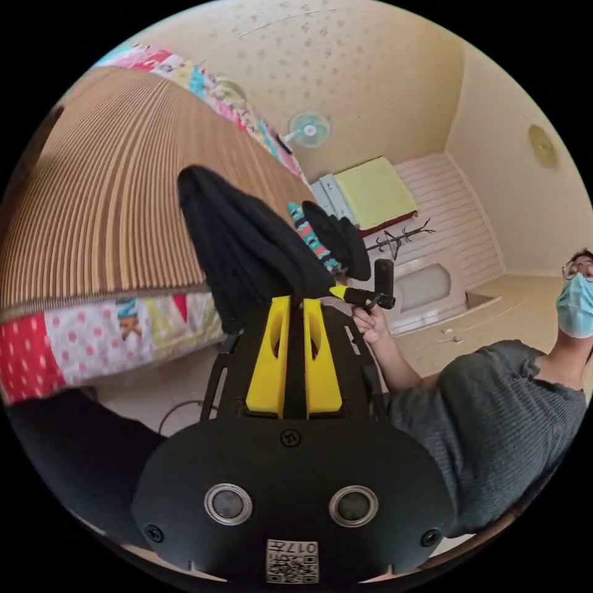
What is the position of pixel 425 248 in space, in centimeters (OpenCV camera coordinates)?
(207.3, -89.2, 233.0)

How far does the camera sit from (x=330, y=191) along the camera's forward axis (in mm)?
2265

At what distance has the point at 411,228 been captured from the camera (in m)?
2.333

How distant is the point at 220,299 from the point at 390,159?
3.507 meters

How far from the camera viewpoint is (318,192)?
232.9cm

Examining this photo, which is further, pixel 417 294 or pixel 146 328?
pixel 417 294

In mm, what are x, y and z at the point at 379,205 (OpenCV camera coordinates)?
(1195, -1434, 2183)

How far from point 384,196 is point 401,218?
17.00 inches

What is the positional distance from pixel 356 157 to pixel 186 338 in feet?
10.015

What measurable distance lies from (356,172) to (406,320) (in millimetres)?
2590

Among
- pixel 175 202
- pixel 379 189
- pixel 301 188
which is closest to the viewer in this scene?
pixel 175 202

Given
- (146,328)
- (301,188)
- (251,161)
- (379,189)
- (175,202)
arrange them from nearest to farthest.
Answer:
(146,328) < (175,202) < (251,161) < (301,188) < (379,189)

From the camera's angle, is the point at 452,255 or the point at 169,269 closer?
the point at 169,269

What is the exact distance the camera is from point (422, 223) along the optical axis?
2.277 meters

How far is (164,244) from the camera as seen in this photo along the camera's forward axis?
0.676 feet

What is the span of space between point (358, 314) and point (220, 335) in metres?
0.297

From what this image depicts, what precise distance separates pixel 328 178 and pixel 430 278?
7.510 ft

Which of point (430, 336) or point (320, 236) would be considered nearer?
point (320, 236)

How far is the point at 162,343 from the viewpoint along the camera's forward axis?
188mm

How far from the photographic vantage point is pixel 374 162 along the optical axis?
6.810ft

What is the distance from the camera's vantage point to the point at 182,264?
227mm

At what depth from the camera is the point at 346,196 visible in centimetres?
229.2

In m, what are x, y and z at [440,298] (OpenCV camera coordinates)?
(2.387, -0.076, 2.356)
